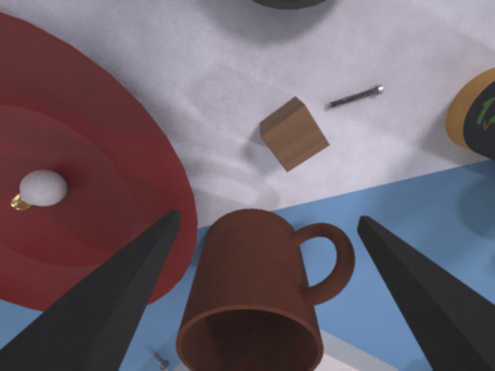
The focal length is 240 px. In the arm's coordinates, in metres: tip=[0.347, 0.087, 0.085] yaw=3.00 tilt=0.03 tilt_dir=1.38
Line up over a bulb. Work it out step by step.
Bulb: at (39, 190)
Going straight down, the gripper lands at: (265, 185)
Gap right in the picture: about -0.150 m
Gap up in the picture: about 0.005 m (as if seen from straight overhead; perspective puts the point's pixel below the landing spot)
Picture right, in the arm's axes = (cos(yaw), sin(yaw)) = (cos(3.00), sin(3.00)) = (-0.990, 0.141)
Picture up, in the arm's axes = (-sin(yaw), cos(yaw)) = (-0.141, -0.990)
Move = gap right * picture right + gap up * picture up = -0.150 * (-0.990, 0.141) + 0.005 * (-0.141, -0.990) = (0.148, -0.026) m
Goal = tip + move = (0.347, 0.087) + (0.148, -0.026) = (0.495, 0.061) m
Distance to move = sqrt(0.148^2 + (-0.026)^2) = 0.150 m
Lined up already (within 0.02 m)? 0.150 >= 0.02, so no
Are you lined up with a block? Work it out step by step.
Block: at (292, 134)
Going straight down, the gripper lands at: (265, 185)
Gap right in the picture: about 0.010 m
Gap up in the picture: about 0.049 m
Picture right, in the arm's axes = (cos(yaw), sin(yaw)) = (cos(3.00), sin(3.00)) = (-0.990, 0.141)
Picture up, in the arm's axes = (-sin(yaw), cos(yaw)) = (-0.141, -0.990)
Move = gap right * picture right + gap up * picture up = 0.010 * (-0.990, 0.141) + 0.049 * (-0.141, -0.990) = (-0.017, -0.047) m
Goal = tip + move = (0.347, 0.087) + (-0.017, -0.047) = (0.330, 0.040) m
Distance to move = sqrt((-0.017)^2 + (-0.047)^2) = 0.050 m
Lined up (within 0.02 m)? 0.050 >= 0.02, so no
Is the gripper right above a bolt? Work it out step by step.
Bolt: at (358, 96)
Going straight down, the gripper lands at: (265, 185)
Gap right in the picture: about 0.052 m
Gap up in the picture: about 0.065 m
Picture right, in the arm's axes = (cos(yaw), sin(yaw)) = (cos(3.00), sin(3.00)) = (-0.990, 0.141)
Picture up, in the arm's axes = (-sin(yaw), cos(yaw)) = (-0.141, -0.990)
Move = gap right * picture right + gap up * picture up = 0.052 * (-0.990, 0.141) + 0.065 * (-0.141, -0.990) = (-0.061, -0.057) m
Goal = tip + move = (0.347, 0.087) + (-0.061, -0.057) = (0.286, 0.030) m
Distance to move = sqrt((-0.061)^2 + (-0.057)^2) = 0.083 m
Lined up (within 0.02 m)? 0.083 >= 0.02, so no
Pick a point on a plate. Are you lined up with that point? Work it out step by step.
Plate: at (95, 165)
Going straight down, the gripper lands at: (265, 185)
Gap right in the picture: about -0.124 m
Gap up in the picture: about 0.015 m
Picture right, in the arm's axes = (cos(yaw), sin(yaw)) = (cos(3.00), sin(3.00)) = (-0.990, 0.141)
Picture up, in the arm's axes = (-sin(yaw), cos(yaw)) = (-0.141, -0.990)
Move = gap right * picture right + gap up * picture up = -0.124 * (-0.990, 0.141) + 0.015 * (-0.141, -0.990) = (0.121, -0.032) m
Goal = tip + move = (0.347, 0.087) + (0.121, -0.032) = (0.468, 0.055) m
Distance to move = sqrt(0.121^2 + (-0.032)^2) = 0.125 m
Lined up (within 0.02 m)? 0.125 >= 0.02, so no
